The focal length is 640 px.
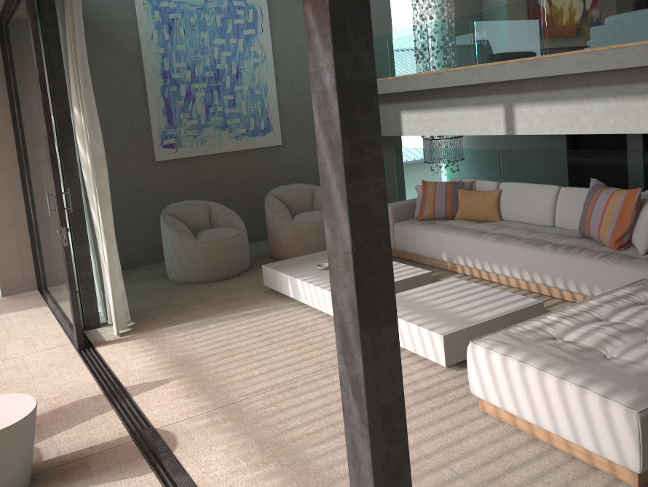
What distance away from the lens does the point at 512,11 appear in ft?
20.7

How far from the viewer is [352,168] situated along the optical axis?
157cm

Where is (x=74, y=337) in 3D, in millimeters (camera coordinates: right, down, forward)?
(-1985, 745, 5201)

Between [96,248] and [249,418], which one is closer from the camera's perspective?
[249,418]

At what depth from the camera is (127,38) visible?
7.33m

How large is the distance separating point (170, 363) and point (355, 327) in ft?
10.9

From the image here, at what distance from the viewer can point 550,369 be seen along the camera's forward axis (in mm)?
3107

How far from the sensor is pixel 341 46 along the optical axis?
1504mm

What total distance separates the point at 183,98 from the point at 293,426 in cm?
518

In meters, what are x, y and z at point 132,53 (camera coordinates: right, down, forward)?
(-2.26, -2.23, 7.38)

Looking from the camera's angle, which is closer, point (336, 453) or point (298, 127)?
point (336, 453)

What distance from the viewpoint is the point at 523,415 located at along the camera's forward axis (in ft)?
10.7

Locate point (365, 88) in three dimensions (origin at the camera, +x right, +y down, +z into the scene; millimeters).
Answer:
(101, -380, 1555)

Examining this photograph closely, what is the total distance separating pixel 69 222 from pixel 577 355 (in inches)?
163

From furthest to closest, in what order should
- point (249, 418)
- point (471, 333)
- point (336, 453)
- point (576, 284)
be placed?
point (576, 284) > point (471, 333) > point (249, 418) > point (336, 453)

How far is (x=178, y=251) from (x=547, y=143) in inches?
197

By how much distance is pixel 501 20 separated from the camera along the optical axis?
21.2ft

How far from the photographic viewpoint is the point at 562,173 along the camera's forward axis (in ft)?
22.8

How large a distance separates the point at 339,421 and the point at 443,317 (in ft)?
3.63

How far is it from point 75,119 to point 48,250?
1419 millimetres

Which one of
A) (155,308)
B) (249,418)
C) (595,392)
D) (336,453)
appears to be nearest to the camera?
(595,392)

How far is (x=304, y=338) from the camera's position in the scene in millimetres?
4927
